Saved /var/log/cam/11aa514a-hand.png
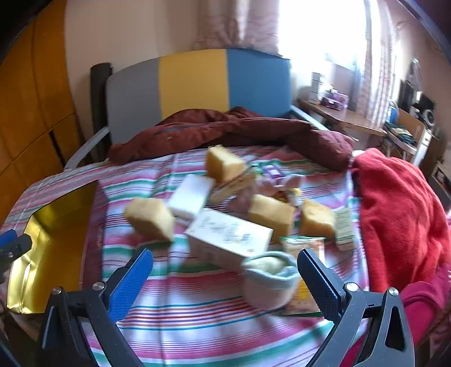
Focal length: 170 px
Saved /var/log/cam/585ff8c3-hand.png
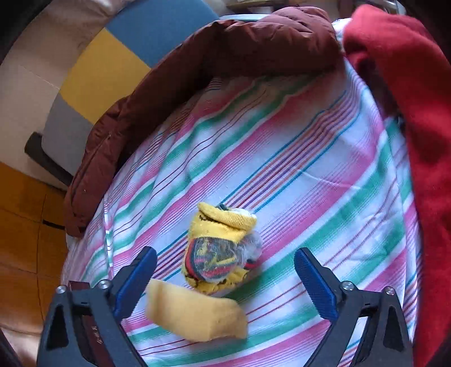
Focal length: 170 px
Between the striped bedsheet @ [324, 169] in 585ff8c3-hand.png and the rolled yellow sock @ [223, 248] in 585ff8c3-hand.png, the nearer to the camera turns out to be the rolled yellow sock.
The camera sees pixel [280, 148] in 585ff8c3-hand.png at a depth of 15.4 centimeters.
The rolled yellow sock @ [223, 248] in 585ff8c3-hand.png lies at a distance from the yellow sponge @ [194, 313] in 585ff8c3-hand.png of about 4.7 centimeters.
